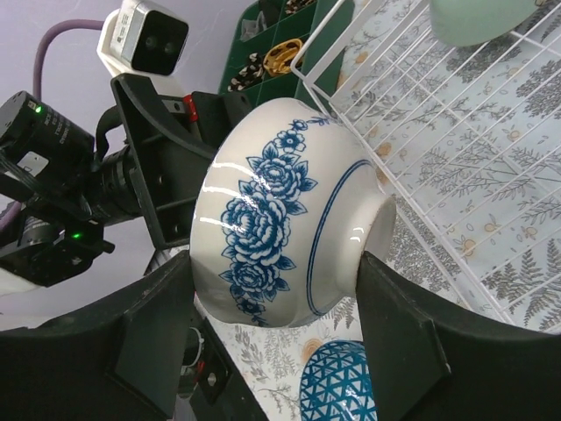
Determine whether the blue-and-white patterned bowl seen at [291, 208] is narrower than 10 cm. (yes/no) yes
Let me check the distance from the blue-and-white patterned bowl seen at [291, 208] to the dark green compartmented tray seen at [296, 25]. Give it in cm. 55.6 cm
